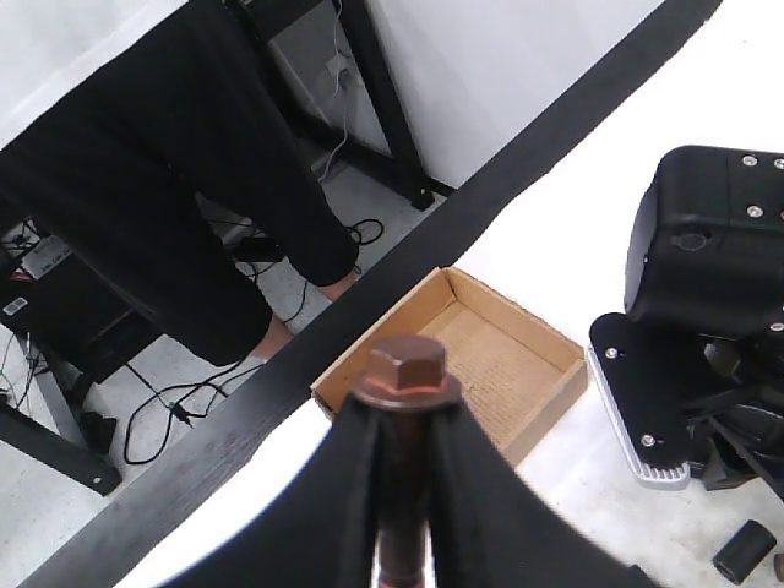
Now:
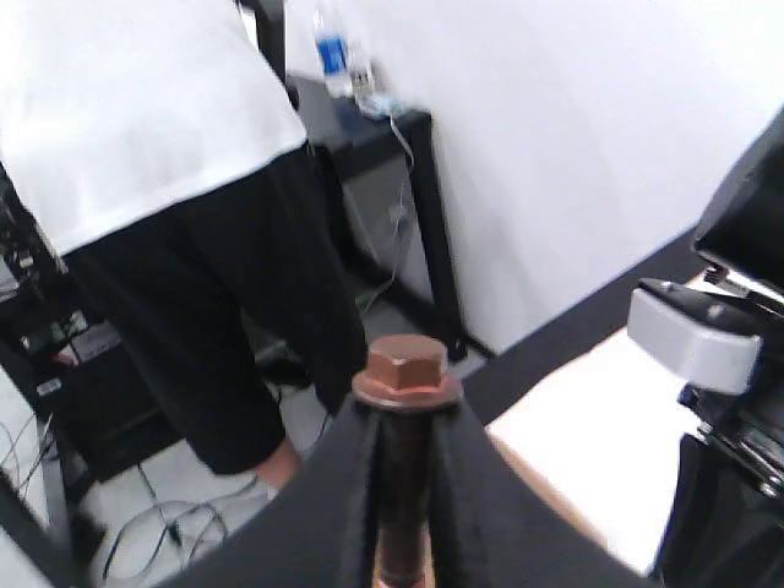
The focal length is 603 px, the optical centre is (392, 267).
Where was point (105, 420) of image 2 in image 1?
[85, 326]
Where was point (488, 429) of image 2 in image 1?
[453, 268]
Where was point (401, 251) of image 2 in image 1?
[348, 107]
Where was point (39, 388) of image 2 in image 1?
[7, 309]
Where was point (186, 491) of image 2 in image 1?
[183, 376]
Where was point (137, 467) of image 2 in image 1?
[128, 364]
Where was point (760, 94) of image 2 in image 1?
out of view
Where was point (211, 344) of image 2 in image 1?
[160, 234]
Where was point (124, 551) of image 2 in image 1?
[138, 438]
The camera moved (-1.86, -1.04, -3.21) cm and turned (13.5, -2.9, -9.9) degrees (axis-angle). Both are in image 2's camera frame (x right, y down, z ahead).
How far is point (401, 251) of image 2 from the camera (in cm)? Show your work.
Same point in image 1: (348, 107)
Lens distortion: small
With the camera's turn undone = (348, 107) rotated by (-13.5, 2.9, 9.9) degrees = (395, 250)
Disparity in x = 395 - 401 = -6 px, too small to triangulate
Depth ≈ 189.8 cm
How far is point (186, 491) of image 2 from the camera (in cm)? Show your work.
Same point in image 1: (183, 376)
Lens distortion: small
With the camera's turn undone = (183, 376) rotated by (-13.5, 2.9, 9.9) degrees = (175, 490)
Disparity in x = 175 - 186 = -11 px
Pixels from centre = 175 - 392 = -217 px
Depth = (focal length * move right - pixels from centre * move ahead) / disparity = (603 * (-1.86) - (-217) * (-3.21)) / (-11) = (-1121.58 - 696.57) / (-11) = -1818.15 / (-11) = 165.3 cm
